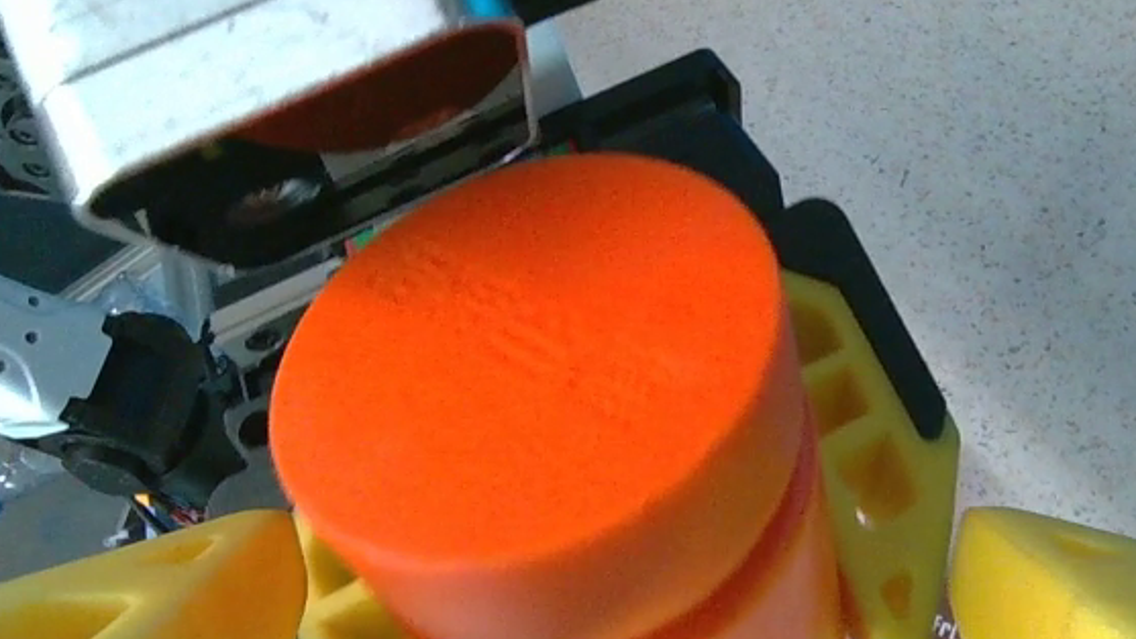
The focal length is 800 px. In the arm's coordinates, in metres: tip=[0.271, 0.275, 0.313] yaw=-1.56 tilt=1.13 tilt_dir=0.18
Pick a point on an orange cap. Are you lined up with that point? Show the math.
Orange cap: at (539, 370)
Going straight down, the gripper lands at: (624, 550)
Gap right in the picture ~ 0.006 m (measured parallel to the ground, though from here the point appears left of the landing spot)
Gap up in the picture ~ 0.005 m
Picture right, in the arm's axes = (cos(yaw), sin(yaw)) = (cos(-1.56), sin(-1.56)) = (0.011, -1.000)
Picture up, in the arm's axes = (-sin(yaw), cos(yaw)) = (1.000, 0.011)
Move = gap right * picture right + gap up * picture up = 0.006 * (0.011, -1.000) + 0.005 * (1.000, 0.011) = (0.005, -0.006) m
New position = tip + move = (0.271, 0.275) + (0.005, -0.006) = (0.276, 0.269) m
Distance to move = sqrt(0.005**2 + (-0.006)**2) = 0.008 m
Lined up (within 0.02 m)? 0.008 < 0.02, so yes
